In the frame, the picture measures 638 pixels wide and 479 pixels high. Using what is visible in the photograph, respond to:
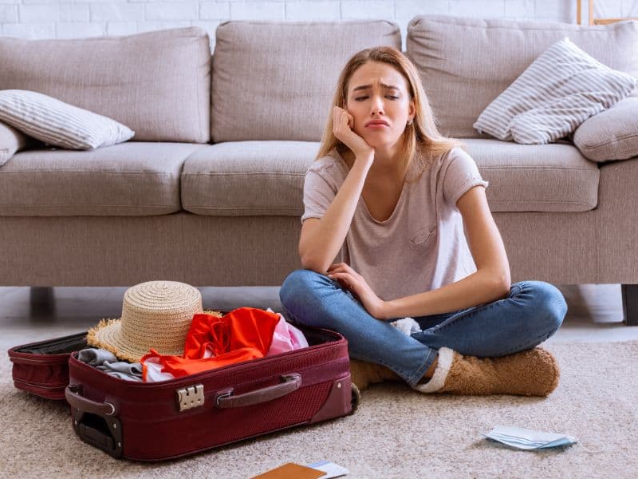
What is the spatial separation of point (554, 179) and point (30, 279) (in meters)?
1.55

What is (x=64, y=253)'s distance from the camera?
252 cm

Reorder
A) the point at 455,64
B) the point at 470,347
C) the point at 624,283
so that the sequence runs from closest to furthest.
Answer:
the point at 470,347 → the point at 624,283 → the point at 455,64

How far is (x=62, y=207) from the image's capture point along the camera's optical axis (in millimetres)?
2474

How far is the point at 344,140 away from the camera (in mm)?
1941

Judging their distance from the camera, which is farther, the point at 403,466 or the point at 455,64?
the point at 455,64

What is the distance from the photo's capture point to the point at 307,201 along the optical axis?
197cm

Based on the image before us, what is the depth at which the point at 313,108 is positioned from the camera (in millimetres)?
2977

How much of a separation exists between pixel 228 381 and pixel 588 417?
74cm

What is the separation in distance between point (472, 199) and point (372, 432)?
1.82 feet

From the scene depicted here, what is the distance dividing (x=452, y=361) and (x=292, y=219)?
804 mm

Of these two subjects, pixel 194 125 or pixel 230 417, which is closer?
pixel 230 417

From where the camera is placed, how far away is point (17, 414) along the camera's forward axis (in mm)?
1809

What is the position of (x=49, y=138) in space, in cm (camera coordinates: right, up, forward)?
(-83, 31, 263)

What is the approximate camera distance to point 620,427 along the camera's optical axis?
1679 mm

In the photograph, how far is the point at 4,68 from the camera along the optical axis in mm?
3047

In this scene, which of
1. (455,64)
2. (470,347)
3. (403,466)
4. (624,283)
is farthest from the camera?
(455,64)

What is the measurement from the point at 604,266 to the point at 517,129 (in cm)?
53

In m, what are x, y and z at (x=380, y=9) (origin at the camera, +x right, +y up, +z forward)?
(0.27, 1.04, 3.86)

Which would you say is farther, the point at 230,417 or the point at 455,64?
the point at 455,64

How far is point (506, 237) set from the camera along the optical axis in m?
2.46

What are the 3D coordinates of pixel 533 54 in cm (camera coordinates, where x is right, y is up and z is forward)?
(74, 64, 297)

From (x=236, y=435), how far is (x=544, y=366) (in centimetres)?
68
